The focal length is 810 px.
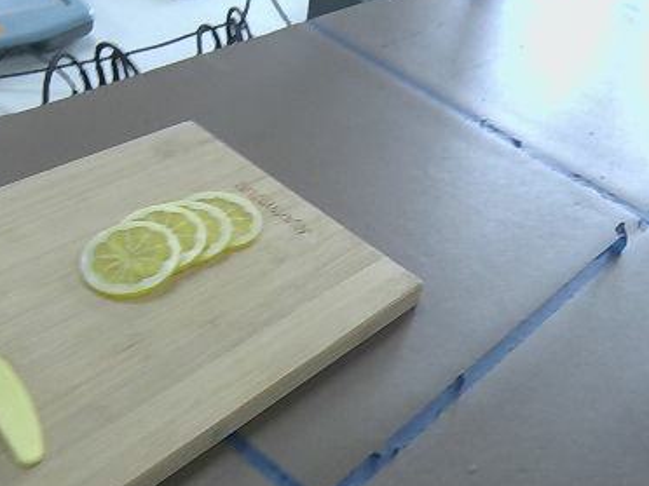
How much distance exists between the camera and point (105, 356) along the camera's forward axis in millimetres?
455

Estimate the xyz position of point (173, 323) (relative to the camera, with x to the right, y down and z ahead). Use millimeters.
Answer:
(-88, 47, 482)

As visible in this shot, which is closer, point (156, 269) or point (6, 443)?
point (6, 443)

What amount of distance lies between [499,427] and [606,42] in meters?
0.68

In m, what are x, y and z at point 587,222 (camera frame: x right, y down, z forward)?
(0.224, -0.018, 0.678)

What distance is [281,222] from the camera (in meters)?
0.58

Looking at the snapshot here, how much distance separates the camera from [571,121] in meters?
0.82

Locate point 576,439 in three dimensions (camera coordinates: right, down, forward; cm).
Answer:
(15.5, 12.1, 47.9)

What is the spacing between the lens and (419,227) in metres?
0.64

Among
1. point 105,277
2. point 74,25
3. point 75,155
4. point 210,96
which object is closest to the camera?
point 105,277

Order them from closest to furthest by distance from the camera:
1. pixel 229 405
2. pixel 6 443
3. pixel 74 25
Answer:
pixel 6 443 < pixel 229 405 < pixel 74 25

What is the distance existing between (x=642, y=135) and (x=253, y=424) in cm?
55.8

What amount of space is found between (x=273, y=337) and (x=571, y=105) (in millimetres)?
506

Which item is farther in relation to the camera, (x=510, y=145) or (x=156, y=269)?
(x=510, y=145)

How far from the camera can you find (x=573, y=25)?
1029 mm

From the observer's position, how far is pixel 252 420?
18.05 inches

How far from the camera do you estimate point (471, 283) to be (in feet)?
1.94

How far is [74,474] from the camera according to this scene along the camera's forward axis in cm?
39.4

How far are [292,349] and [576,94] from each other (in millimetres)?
533

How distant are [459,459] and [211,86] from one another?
0.45 meters

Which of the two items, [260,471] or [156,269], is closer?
[260,471]

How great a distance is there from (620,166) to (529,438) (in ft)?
1.24

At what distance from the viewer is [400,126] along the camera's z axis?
0.76 metres
